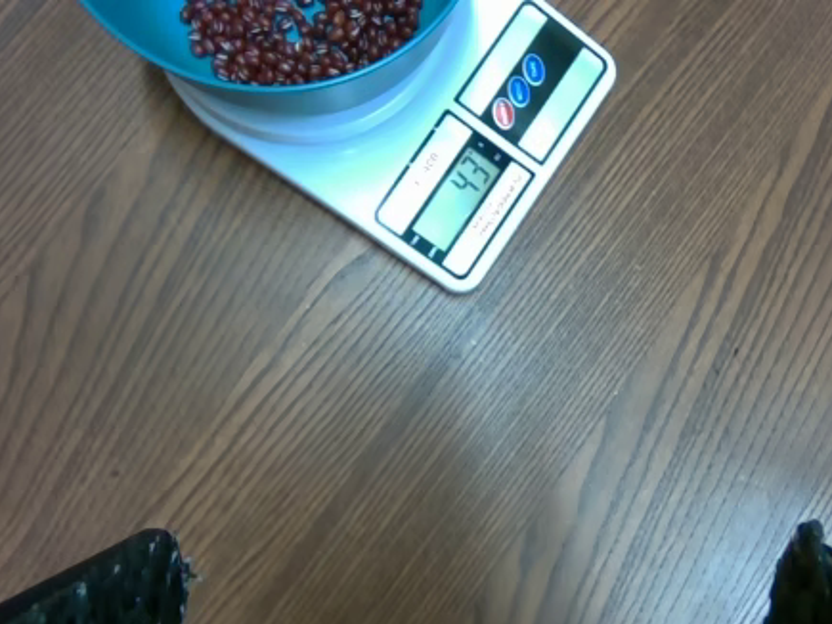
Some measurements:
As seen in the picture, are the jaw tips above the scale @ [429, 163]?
No
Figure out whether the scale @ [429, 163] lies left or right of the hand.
Left
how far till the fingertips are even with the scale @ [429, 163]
9.8 inches
